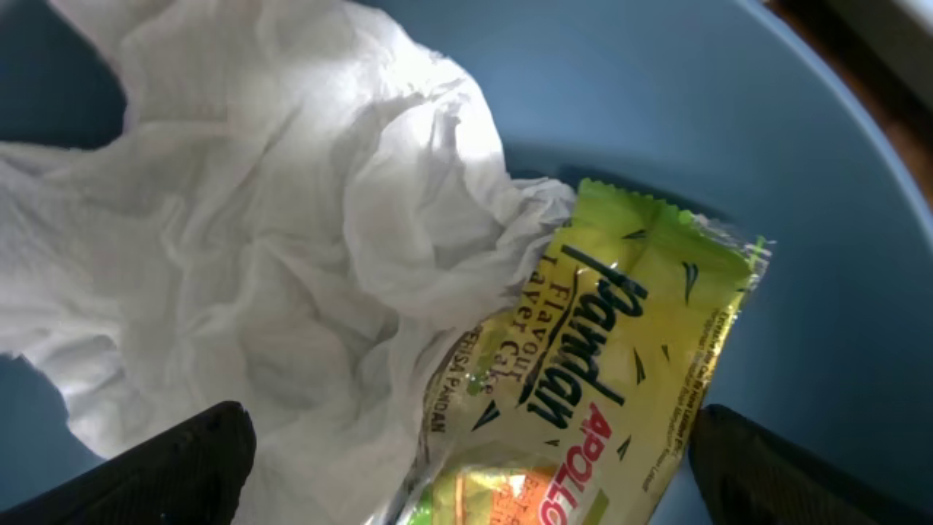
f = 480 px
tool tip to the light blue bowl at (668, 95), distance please Right now, the light blue bowl at (668, 95) is 0.077 m from the gripper tips.
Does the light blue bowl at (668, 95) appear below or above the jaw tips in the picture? The light blue bowl at (668, 95) appears above the jaw tips in the picture.
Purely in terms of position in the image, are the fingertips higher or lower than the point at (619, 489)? In the image, the fingertips appear higher than the point at (619, 489).
